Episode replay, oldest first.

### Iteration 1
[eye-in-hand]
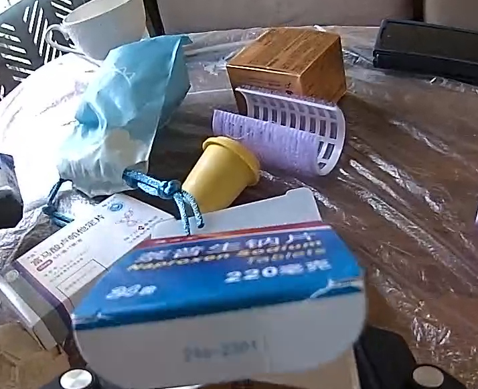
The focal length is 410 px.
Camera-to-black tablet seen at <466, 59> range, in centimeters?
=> Looking through the camera, the black tablet seen at <466, 59> is about 26.0 cm away.
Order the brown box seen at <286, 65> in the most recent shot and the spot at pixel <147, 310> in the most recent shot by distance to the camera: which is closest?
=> In the comparison between the brown box seen at <286, 65> in the most recent shot and the spot at pixel <147, 310> in the most recent shot, the closer to the camera is the spot at pixel <147, 310> in the most recent shot.

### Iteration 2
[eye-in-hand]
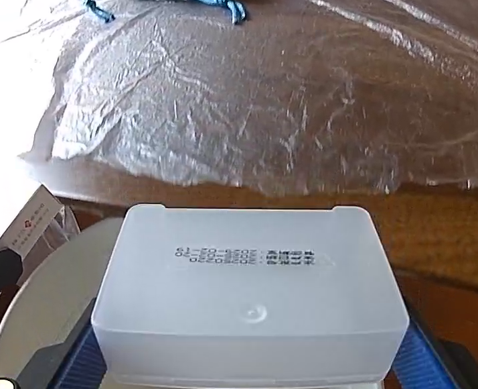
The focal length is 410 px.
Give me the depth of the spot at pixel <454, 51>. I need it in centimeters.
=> Relative to the camera, the spot at pixel <454, 51> sits at a depth of 20.2 cm.
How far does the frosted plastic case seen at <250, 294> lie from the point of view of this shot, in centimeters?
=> Seen from the camera, the frosted plastic case seen at <250, 294> lies at a depth of 10.8 cm.
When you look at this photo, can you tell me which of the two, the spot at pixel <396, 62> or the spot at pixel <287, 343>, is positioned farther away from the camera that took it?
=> Of the spot at pixel <396, 62> and the spot at pixel <287, 343>, the one farther from the camera is the spot at pixel <396, 62>.

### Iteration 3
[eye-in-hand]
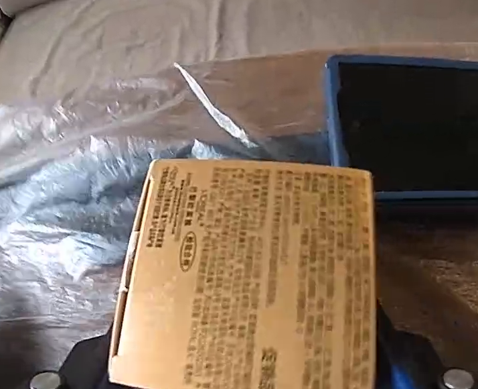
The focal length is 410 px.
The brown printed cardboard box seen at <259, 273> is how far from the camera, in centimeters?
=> The depth of the brown printed cardboard box seen at <259, 273> is 9.3 cm.
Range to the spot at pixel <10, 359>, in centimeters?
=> The camera's distance to the spot at pixel <10, 359> comes out to 13.4 cm.
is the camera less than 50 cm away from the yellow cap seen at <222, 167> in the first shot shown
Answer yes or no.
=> Yes.
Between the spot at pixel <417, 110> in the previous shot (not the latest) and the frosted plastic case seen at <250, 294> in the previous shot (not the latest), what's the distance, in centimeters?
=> The segment joining the spot at pixel <417, 110> in the previous shot (not the latest) and the frosted plastic case seen at <250, 294> in the previous shot (not the latest) has a length of 12.9 cm.
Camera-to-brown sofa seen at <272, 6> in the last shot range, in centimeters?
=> The estimated depth of the brown sofa seen at <272, 6> in the last shot from the camera is 87.8 cm.
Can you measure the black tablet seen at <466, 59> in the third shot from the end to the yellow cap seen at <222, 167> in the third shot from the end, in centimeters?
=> In the real scene, the black tablet seen at <466, 59> in the third shot from the end and the yellow cap seen at <222, 167> in the third shot from the end are separated by 19.9 cm, point to point.
